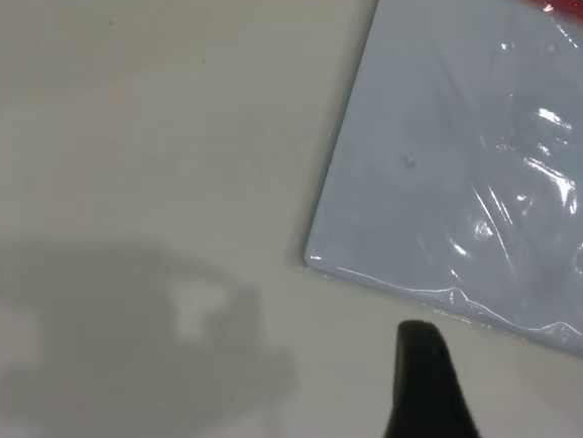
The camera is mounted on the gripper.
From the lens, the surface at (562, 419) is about 40.3cm away.
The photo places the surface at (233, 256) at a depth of 36.2cm.
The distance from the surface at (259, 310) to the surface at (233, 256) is 3.5cm.
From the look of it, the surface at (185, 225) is 35.7cm from the camera.
